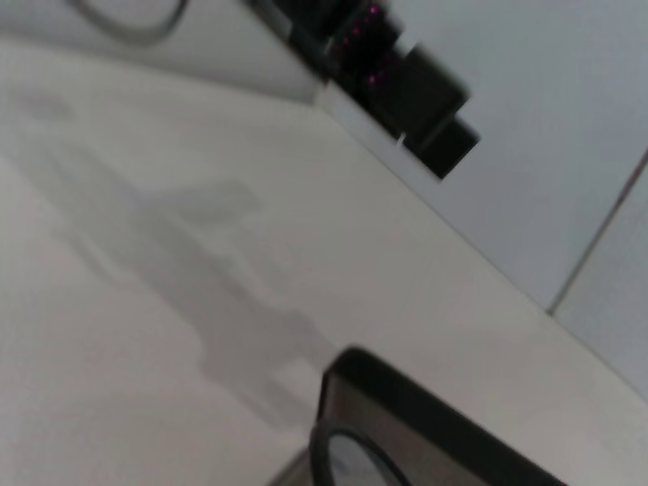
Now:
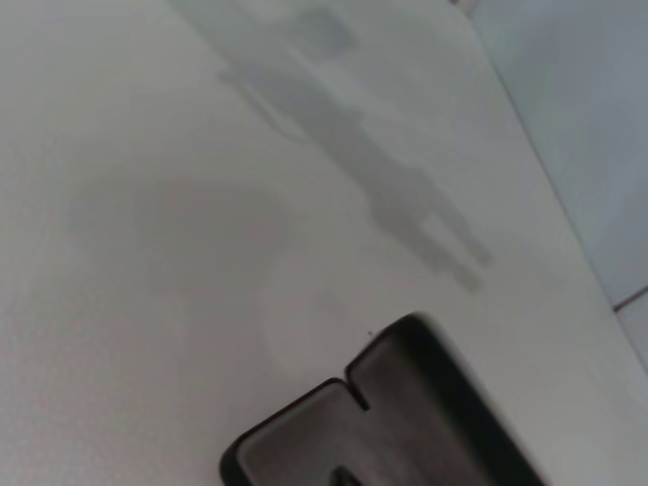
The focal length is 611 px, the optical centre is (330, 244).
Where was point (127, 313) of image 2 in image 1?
[65, 441]
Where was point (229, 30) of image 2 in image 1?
[106, 166]
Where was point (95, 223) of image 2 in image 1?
[12, 365]
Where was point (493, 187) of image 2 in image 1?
[397, 235]
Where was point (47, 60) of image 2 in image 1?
out of view
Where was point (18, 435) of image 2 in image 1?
out of view
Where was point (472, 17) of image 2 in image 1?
[331, 104]
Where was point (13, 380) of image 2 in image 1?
out of view
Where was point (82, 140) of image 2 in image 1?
out of view
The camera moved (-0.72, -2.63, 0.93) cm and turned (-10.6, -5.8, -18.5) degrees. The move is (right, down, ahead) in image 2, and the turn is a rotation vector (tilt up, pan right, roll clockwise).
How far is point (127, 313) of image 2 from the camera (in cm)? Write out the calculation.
Same point in image 1: (65, 441)
Lens distortion: small
With the camera's turn undone = (65, 441) rotated by (10.6, 5.8, 18.5) degrees = (114, 241)
Parallax in y = 241 - 313 = -72 px
Pixels from centre = 241 - 244 = -3 px
Depth = (focal length * move down - pixels from centre * move ahead) / parallax = (611 * (-2.63) - (-3) * 0.93) / (-72) = (-1606.93 - (-2.79)) / (-72) = -1604.14 / (-72) = 22.3 cm
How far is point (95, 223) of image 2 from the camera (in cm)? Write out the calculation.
Same point in image 1: (12, 365)
Lens distortion: small
With the camera's turn undone = (12, 365) rotated by (10.6, 5.8, 18.5) degrees = (84, 158)
Parallax in y = 158 - 223 = -65 px
Pixels from centre = 158 - 244 = -86 px
Depth = (focal length * move down - pixels from centre * move ahead) / parallax = (611 * (-2.63) - (-86) * 0.93) / (-65) = (-1606.93 - (-79.98)) / (-65) = -1526.95 / (-65) = 23.5 cm
